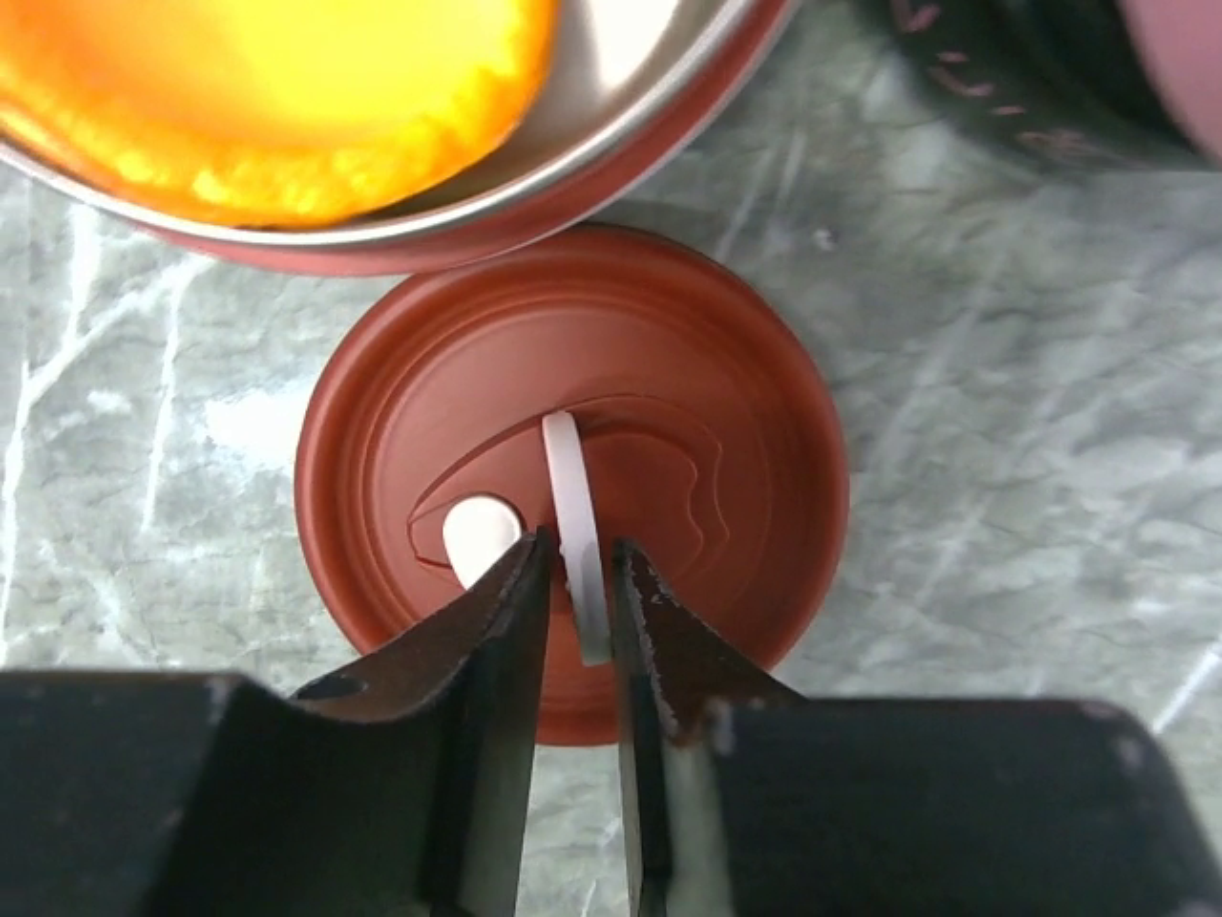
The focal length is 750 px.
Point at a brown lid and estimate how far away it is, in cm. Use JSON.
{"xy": [701, 409], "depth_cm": 15.0}
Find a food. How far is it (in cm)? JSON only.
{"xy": [239, 113], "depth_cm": 7.2}
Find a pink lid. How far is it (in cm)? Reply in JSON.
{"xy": [1177, 33], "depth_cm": 7.7}
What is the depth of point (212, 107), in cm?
7.1
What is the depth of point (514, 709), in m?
0.095
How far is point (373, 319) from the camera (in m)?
0.142
